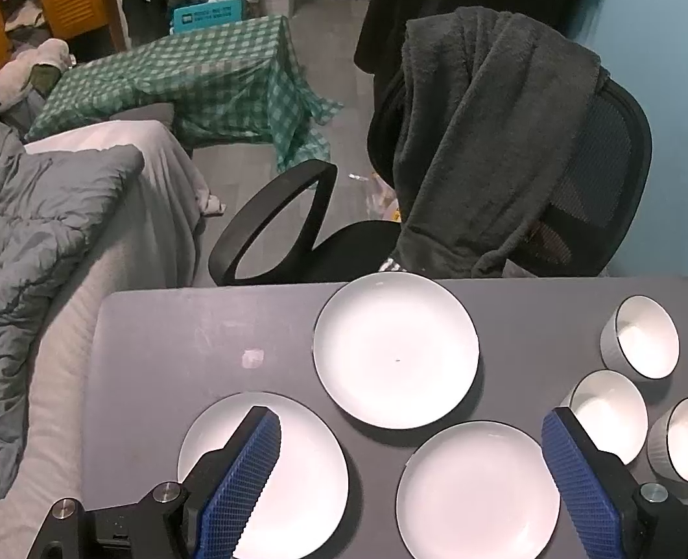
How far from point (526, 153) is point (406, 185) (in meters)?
0.215

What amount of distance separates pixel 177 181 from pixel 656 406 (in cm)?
128.6

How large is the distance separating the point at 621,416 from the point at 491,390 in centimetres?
16.0

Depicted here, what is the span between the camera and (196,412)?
1.304ft

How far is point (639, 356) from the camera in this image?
15.73 inches

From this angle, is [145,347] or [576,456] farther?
[145,347]

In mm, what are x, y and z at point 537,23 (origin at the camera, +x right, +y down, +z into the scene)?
(243, -358, 416)

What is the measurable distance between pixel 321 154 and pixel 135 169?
78.5 cm

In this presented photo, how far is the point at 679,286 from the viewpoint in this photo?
46.3 cm

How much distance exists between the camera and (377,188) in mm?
1282

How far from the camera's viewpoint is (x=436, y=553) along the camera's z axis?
0.305m

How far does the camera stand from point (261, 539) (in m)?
0.322

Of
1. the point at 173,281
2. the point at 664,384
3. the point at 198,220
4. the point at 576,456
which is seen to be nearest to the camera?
the point at 576,456

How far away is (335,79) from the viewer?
1772 millimetres

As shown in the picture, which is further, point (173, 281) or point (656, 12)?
point (173, 281)

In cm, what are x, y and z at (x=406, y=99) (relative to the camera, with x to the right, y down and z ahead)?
(8.4, -26.9, 54.9)

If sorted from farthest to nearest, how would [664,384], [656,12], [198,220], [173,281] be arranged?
[198,220] → [173,281] → [656,12] → [664,384]

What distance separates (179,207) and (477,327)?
1005mm

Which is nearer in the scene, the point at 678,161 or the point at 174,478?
the point at 174,478

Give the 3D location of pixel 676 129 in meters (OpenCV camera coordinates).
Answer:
(0.602, -0.303, 0.518)

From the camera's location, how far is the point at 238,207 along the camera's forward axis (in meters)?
1.387

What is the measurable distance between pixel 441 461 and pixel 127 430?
346 mm

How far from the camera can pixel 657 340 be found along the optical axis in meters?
0.386
